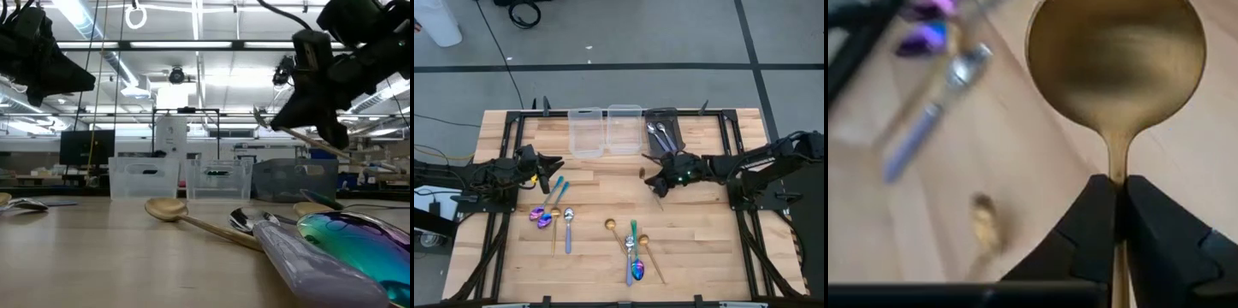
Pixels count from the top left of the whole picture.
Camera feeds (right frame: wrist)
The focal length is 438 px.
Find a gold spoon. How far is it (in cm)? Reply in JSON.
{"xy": [1115, 47], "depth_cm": 10.5}
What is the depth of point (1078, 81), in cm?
10.5
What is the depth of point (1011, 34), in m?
0.375
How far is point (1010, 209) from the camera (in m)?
0.296
